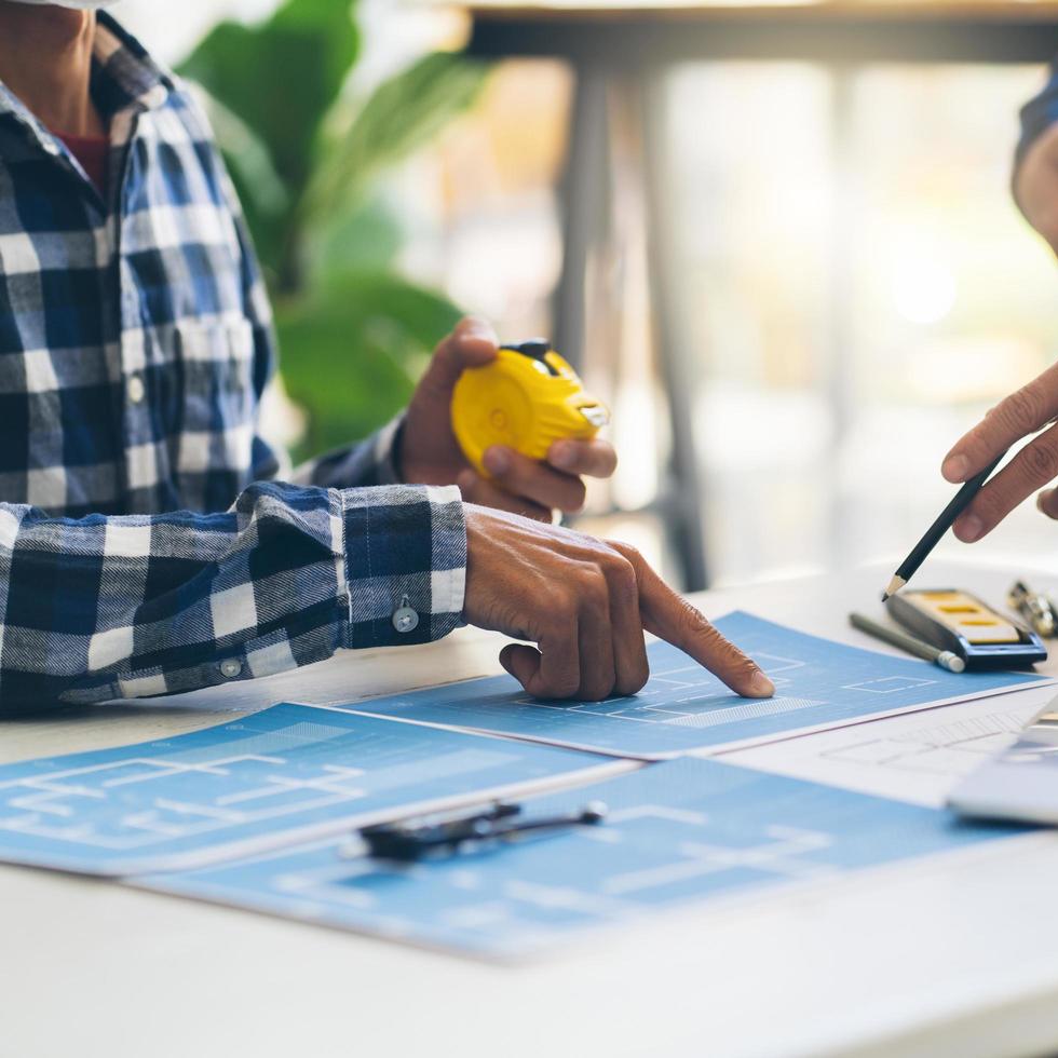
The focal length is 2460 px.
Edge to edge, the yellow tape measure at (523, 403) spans 6 centimeters.
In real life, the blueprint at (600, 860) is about 33 centimeters long.
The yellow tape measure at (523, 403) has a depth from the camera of 132 centimeters.
